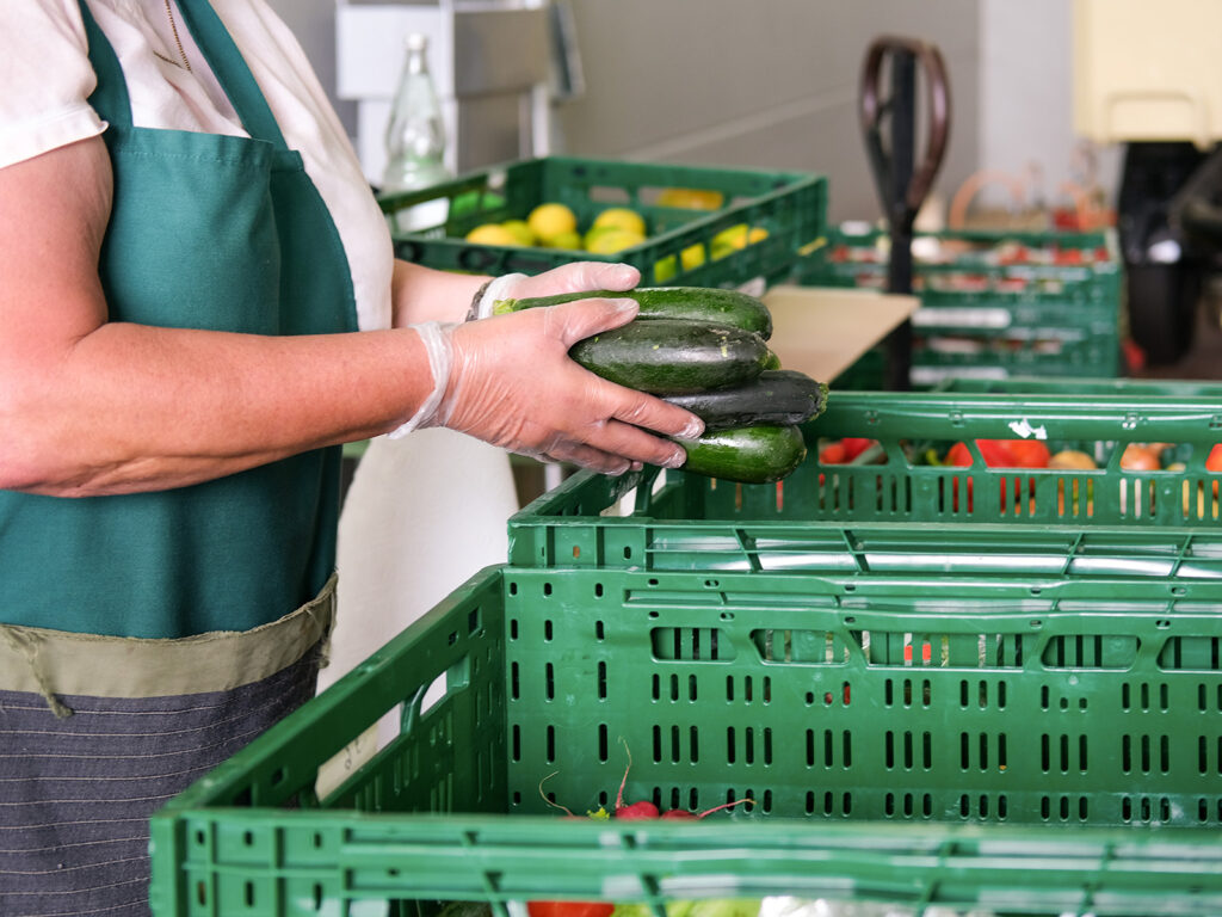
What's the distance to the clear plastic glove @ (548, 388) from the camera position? 5.8 ft
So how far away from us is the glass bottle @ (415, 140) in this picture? 9.6 ft
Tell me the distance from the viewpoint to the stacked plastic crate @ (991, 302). 11.3 ft
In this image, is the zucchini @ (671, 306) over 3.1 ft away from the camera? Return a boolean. true
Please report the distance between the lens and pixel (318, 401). 5.6 ft
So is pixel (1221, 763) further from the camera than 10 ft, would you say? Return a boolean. false
